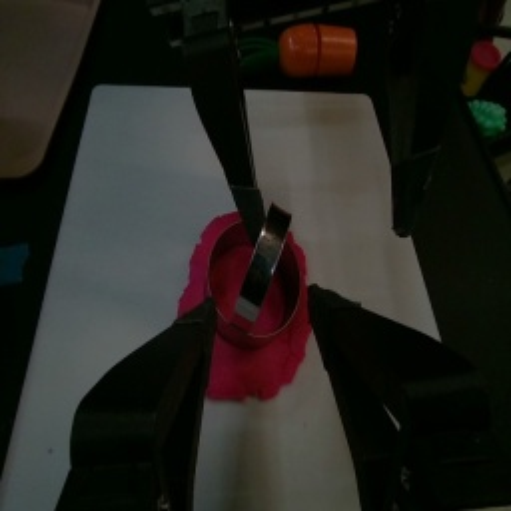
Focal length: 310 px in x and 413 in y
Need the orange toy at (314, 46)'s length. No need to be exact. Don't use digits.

seven centimetres

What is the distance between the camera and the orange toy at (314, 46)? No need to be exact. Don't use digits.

twenty-nine centimetres

